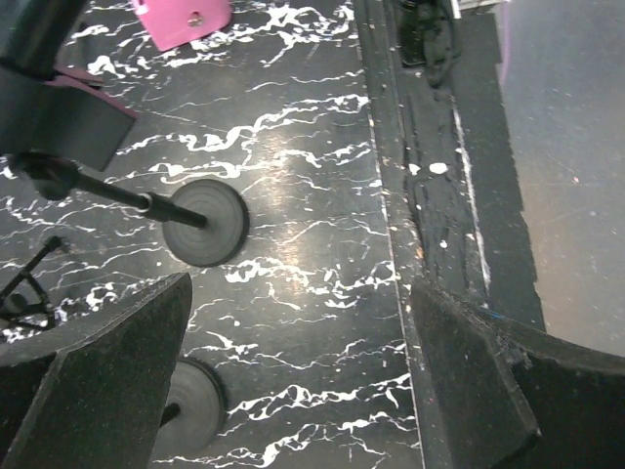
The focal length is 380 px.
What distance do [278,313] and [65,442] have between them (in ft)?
1.285

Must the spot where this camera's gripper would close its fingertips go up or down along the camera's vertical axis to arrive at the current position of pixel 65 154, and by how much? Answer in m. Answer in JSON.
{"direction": "up", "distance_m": 0.063}

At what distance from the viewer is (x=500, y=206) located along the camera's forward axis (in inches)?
17.25

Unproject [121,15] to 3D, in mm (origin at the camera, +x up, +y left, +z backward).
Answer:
(307, 253, -521)

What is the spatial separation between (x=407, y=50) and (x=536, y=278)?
1.017 feet

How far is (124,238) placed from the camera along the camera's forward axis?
49.5cm

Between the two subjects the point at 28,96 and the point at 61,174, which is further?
the point at 61,174

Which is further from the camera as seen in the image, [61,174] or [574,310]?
[574,310]

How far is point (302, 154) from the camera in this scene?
1.553 ft

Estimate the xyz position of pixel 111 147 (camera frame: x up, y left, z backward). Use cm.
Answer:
(5.3, 11.4, -22.3)

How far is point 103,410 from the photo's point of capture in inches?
3.33

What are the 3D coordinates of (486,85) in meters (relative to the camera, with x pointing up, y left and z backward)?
(0.181, -0.216, -0.452)

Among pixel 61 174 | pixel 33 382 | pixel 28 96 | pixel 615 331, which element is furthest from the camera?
pixel 615 331

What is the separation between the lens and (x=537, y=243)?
430 mm

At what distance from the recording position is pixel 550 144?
43.7 cm

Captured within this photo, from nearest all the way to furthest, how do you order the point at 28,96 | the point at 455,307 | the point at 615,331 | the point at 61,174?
the point at 455,307
the point at 28,96
the point at 61,174
the point at 615,331

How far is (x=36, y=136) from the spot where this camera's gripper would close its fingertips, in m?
0.152

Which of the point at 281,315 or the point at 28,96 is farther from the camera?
the point at 281,315

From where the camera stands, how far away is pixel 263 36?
1.615 feet

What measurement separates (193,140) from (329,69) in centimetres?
19.4

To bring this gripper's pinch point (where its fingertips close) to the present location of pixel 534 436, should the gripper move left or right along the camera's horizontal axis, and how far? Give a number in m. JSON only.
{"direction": "right", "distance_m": 0.045}

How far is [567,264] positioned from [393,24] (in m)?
0.352

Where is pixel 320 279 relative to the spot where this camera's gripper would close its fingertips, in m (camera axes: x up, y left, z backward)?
(-0.032, -0.020, -0.309)

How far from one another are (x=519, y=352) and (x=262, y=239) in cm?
40.7

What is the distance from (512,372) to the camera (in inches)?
3.10

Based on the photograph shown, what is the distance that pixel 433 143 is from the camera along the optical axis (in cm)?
45.8

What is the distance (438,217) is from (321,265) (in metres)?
0.149
